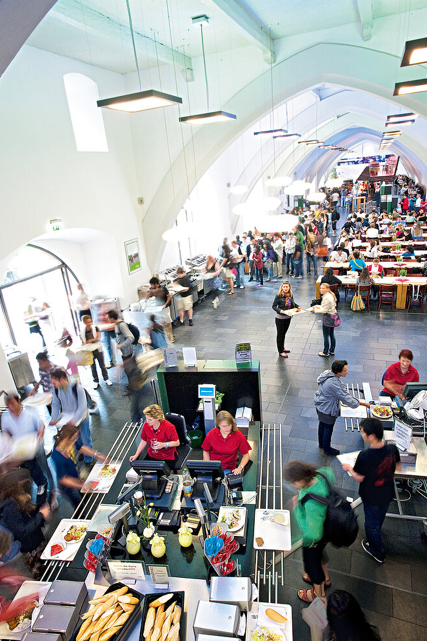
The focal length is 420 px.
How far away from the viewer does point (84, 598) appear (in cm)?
310

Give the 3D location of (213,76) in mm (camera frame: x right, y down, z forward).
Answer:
(9, -6044, 10462)

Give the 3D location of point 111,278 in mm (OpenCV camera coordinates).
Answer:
(-2749, -1140, 11379)

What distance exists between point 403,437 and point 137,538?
2.78 metres

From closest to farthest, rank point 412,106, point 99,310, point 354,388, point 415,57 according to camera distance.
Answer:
point 415,57, point 354,388, point 412,106, point 99,310

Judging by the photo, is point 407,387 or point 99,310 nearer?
point 407,387

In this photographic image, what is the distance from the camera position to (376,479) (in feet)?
11.8

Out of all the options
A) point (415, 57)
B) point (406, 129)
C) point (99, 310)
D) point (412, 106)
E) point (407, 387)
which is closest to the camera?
point (415, 57)

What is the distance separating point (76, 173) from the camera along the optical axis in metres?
9.37

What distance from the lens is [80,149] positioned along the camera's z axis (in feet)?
31.2

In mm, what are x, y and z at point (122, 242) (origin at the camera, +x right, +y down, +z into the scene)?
(-2433, -2087, 11226)

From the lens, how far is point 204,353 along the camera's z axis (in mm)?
9048

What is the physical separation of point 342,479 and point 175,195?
8769 millimetres

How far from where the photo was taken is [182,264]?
15.2 m

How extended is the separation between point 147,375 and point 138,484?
114 inches

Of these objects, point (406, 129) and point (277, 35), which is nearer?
point (277, 35)

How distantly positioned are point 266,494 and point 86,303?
725 cm

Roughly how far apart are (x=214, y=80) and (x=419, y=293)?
24.7 feet

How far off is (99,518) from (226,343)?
5.91 metres

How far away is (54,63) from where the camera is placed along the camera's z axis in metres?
8.49

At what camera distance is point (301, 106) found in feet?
58.6

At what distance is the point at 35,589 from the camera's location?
3.29 metres
